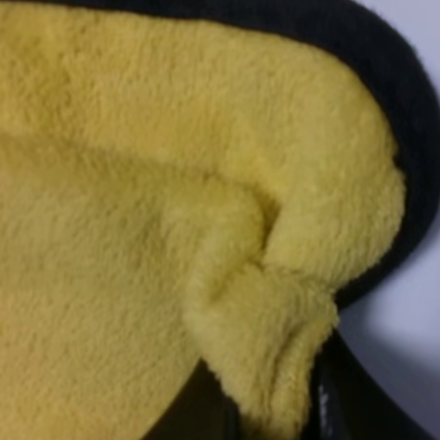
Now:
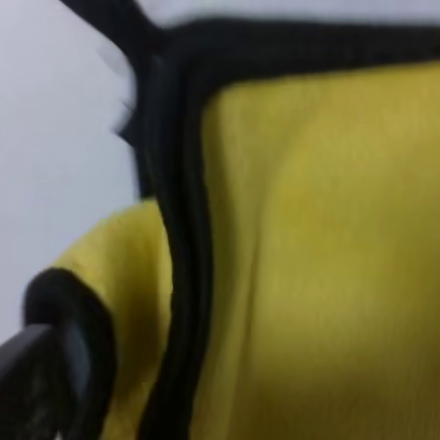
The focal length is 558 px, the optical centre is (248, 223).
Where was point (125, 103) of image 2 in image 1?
out of view
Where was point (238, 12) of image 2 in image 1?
out of view
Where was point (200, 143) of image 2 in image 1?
out of view
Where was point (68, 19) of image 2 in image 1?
out of view
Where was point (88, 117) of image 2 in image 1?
out of view
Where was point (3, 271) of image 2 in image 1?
out of view
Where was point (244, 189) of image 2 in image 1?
out of view
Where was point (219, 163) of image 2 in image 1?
out of view
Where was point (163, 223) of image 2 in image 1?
out of view
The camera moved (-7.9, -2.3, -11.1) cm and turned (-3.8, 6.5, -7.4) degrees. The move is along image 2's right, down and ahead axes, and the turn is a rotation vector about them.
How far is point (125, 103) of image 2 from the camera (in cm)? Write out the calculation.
Same point in image 1: out of view, so can't triangulate
Depth ≈ 19.0 cm
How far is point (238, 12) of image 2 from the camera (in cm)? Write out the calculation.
Same point in image 1: out of view, so can't triangulate
Depth ≈ 18.3 cm
